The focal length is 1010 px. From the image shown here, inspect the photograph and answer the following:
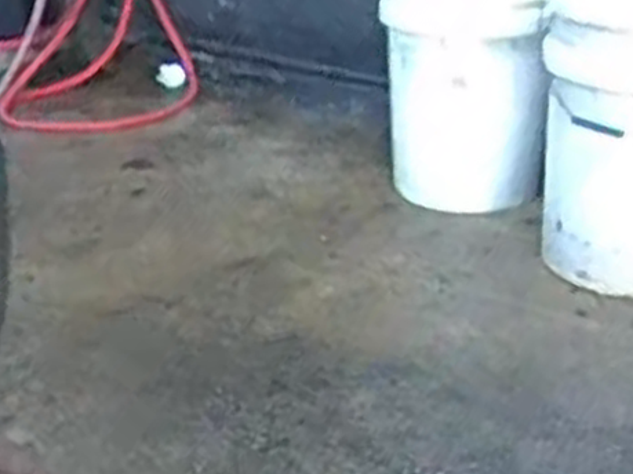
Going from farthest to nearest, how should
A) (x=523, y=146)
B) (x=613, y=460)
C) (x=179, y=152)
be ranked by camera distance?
(x=179, y=152), (x=523, y=146), (x=613, y=460)

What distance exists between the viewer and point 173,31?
247.1cm

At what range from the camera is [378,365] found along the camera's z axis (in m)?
1.281

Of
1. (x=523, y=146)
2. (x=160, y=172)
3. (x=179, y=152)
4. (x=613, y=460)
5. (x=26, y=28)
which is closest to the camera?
(x=613, y=460)

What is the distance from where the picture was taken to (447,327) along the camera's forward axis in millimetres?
1356

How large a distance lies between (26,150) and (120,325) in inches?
24.88

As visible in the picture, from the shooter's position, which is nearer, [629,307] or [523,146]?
[629,307]

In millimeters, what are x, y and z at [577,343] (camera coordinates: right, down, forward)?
(343, 140, 1303)

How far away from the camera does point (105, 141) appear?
2.076m

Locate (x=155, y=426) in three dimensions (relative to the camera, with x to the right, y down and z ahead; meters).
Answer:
(-0.194, 0.228, 1.218)

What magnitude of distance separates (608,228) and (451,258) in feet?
0.878

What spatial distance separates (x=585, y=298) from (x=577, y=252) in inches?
2.67

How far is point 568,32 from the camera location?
136.0 cm

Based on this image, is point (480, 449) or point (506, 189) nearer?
point (480, 449)

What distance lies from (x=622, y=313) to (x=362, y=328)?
0.359 meters

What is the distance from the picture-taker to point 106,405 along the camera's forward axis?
4.094 feet

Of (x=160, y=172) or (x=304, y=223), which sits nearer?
(x=304, y=223)

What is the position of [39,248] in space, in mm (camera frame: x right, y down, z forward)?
(-447, 20, 1660)

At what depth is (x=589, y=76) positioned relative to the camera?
145.8cm

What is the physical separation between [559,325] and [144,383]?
1.821ft

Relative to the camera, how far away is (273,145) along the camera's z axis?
6.941 feet

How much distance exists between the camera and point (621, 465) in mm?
1070

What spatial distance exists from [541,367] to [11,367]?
2.190 feet
